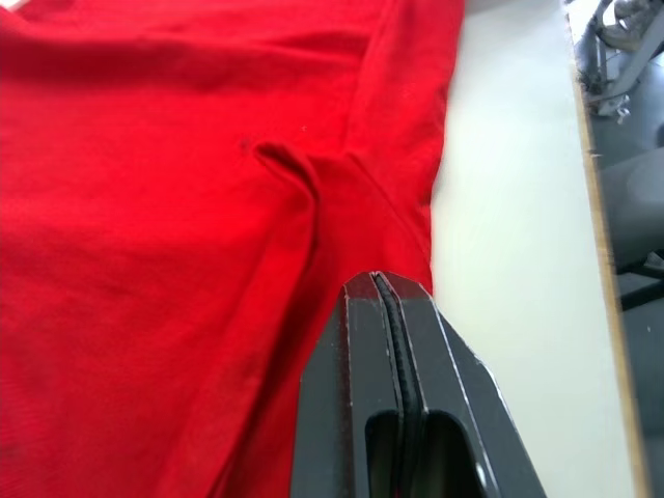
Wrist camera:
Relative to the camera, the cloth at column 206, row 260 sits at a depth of 14.5 cm.
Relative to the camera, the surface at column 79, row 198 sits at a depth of 17.0 cm.
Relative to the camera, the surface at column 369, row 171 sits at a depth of 15.3 cm.
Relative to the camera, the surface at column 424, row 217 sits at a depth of 14.3 cm.
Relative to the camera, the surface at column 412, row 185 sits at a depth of 15.2 cm.
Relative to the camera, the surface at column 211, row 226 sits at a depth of 15.4 cm.
